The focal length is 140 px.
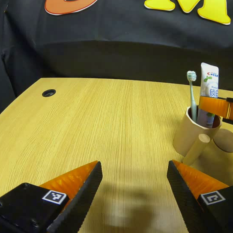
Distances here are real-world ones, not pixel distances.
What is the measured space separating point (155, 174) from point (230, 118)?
0.549 feet

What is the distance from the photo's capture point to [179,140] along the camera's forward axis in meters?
0.246

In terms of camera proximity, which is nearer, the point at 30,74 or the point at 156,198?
the point at 156,198

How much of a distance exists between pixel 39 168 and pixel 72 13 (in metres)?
0.556

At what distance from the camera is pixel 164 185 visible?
203mm

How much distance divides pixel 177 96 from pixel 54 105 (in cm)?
41.6

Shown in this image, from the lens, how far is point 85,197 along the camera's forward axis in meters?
0.097

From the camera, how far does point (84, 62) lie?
50.7cm

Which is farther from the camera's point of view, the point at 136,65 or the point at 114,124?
the point at 136,65

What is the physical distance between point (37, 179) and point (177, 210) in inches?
10.10

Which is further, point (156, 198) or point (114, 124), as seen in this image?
point (114, 124)

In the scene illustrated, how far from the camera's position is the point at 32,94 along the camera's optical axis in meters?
0.446

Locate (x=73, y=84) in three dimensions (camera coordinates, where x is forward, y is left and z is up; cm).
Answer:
(50.5, 17.0, 13.8)

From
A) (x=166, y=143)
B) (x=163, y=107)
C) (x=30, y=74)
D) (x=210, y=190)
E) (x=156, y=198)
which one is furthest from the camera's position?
(x=30, y=74)

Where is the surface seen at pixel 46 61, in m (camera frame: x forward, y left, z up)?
(0.509, 0.321, 0.269)

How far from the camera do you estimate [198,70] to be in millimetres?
464

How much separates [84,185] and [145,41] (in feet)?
1.661

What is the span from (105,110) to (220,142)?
1.055 feet

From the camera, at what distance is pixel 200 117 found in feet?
0.703

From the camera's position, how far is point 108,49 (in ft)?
1.500

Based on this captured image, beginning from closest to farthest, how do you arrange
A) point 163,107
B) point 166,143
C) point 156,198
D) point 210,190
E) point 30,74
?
point 210,190 → point 156,198 → point 166,143 → point 163,107 → point 30,74

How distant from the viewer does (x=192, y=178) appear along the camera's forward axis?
100mm

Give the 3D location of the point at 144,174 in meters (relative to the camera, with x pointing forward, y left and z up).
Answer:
(0.226, -0.047, -0.120)
